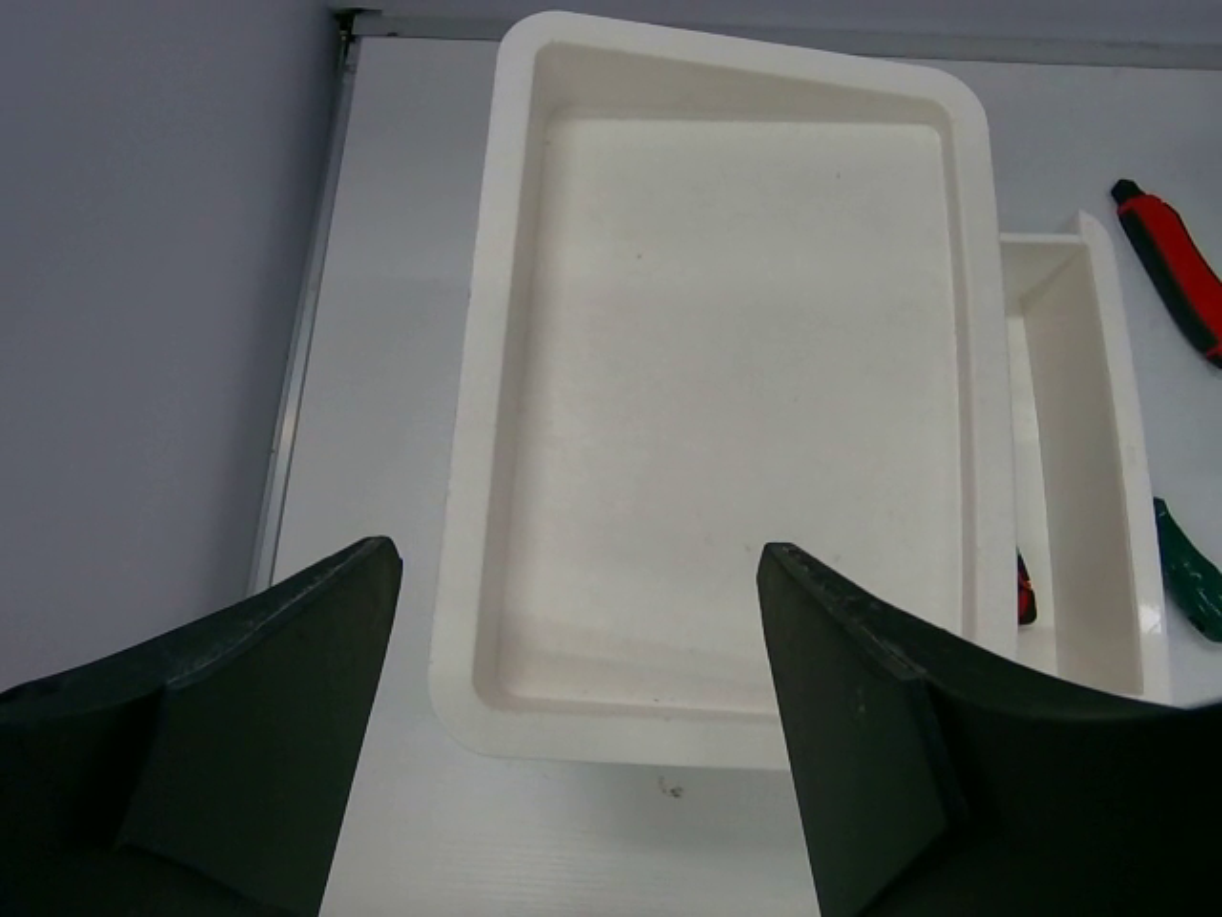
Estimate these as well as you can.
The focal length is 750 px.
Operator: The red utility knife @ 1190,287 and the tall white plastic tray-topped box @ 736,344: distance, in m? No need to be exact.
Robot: around 0.44 m
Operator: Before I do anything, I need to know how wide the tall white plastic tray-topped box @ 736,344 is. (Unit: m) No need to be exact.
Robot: around 0.19 m
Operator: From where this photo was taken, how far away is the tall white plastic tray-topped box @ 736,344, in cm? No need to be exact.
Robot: around 28 cm
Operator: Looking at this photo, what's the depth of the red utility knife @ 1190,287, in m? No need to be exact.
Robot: around 0.52 m
